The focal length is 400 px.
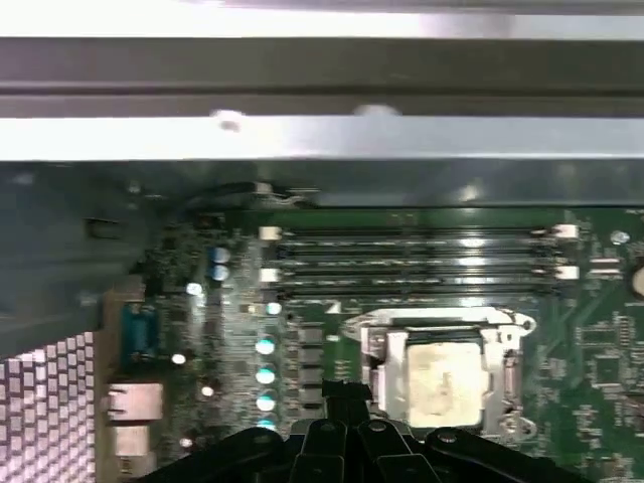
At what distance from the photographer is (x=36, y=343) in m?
0.138

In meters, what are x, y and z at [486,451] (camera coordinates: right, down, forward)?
(0.042, 0.052, 0.100)

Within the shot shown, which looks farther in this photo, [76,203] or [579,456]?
[579,456]

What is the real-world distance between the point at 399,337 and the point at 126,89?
0.177 m

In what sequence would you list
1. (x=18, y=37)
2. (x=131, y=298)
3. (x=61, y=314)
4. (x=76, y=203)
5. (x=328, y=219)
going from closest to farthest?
(x=18, y=37) < (x=76, y=203) < (x=61, y=314) < (x=131, y=298) < (x=328, y=219)

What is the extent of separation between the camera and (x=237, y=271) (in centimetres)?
21.3

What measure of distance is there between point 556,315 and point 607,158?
0.592 feet

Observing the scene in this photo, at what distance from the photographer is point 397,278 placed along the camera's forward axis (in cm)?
21.3

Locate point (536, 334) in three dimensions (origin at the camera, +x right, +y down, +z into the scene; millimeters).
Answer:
(118, 48, 215)

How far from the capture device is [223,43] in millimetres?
61

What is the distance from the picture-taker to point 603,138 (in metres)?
0.063

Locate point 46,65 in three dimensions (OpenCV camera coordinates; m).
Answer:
(-0.042, -0.028, 0.061)

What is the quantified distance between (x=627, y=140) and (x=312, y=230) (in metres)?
0.158

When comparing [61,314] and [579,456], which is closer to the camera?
[61,314]

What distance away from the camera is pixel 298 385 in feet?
0.691

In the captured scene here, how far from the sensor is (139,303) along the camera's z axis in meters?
0.208

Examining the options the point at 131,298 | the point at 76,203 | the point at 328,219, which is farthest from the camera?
the point at 328,219

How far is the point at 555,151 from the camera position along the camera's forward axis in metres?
0.063

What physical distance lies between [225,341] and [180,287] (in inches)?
1.48

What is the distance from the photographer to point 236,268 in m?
0.213

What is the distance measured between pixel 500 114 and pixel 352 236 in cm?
15.1

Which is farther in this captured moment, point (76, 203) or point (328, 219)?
point (328, 219)

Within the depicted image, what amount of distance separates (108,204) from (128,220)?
17 millimetres
